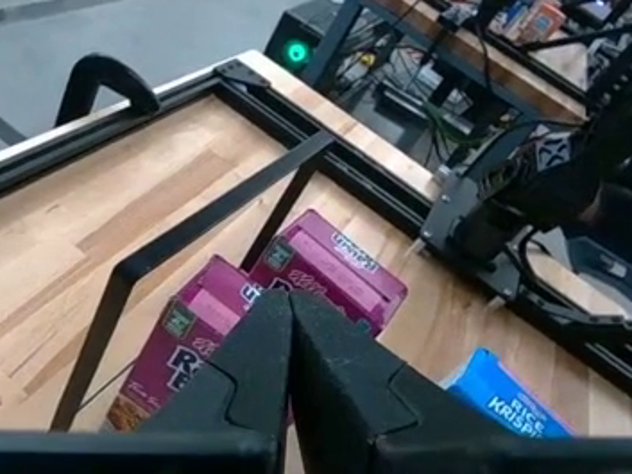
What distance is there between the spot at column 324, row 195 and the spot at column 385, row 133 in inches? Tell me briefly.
It's about 77.4 inches.

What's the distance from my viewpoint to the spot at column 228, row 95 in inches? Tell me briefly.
Depth: 28.6 inches.

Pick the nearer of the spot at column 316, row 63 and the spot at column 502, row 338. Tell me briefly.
The spot at column 502, row 338 sits closer.

